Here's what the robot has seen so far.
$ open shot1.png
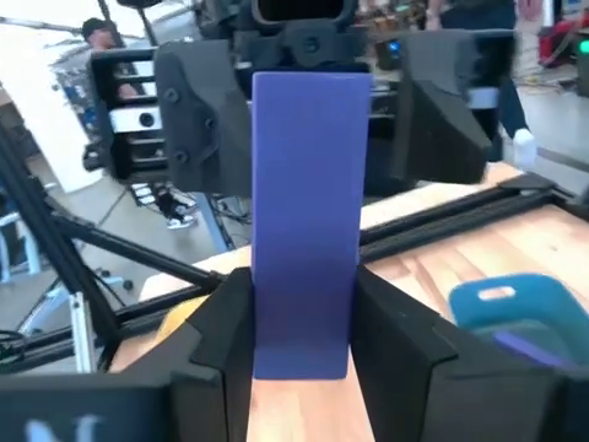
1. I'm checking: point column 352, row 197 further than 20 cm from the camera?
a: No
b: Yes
a
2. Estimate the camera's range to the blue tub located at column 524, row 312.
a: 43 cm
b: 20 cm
a
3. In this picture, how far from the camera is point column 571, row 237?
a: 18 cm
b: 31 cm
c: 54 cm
c
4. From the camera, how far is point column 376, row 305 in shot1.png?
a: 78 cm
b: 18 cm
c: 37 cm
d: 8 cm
d
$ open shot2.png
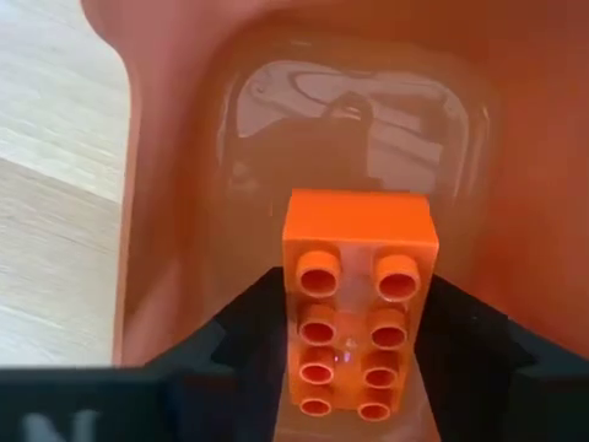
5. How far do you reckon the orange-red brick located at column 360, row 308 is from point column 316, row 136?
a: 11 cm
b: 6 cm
b
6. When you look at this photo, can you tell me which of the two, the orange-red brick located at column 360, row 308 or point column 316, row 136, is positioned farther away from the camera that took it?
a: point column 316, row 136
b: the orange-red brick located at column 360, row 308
a
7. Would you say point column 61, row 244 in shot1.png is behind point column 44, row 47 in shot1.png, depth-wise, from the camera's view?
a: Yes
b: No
b
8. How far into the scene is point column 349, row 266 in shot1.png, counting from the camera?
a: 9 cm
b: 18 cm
a
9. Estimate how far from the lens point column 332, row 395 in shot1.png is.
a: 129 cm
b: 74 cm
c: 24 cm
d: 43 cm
d
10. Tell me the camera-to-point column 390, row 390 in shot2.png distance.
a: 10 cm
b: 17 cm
a
